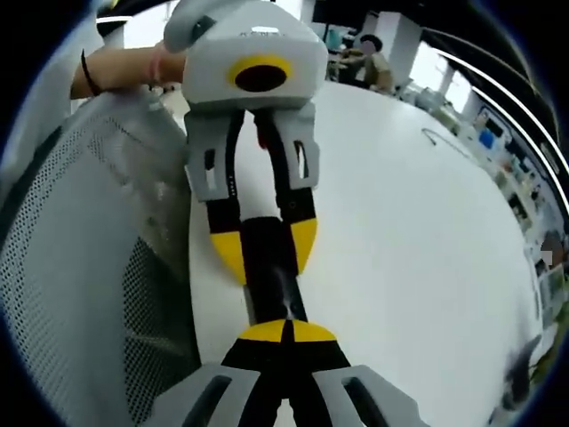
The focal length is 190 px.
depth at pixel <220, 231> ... 0.121 m.
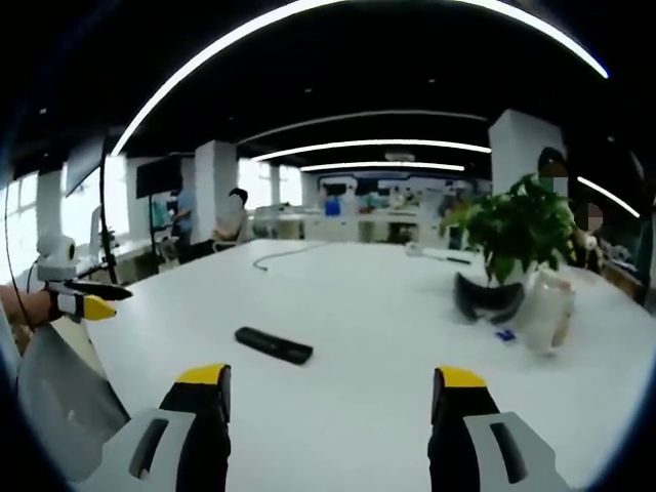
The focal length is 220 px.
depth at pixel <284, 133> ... 4.117 m.
